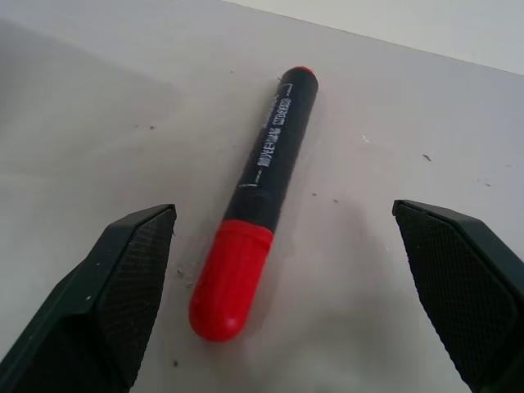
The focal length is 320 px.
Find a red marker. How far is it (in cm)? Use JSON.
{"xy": [226, 286], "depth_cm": 9.1}
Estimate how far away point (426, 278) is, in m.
0.083
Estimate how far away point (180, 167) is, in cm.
13.3
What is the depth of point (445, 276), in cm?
7.4
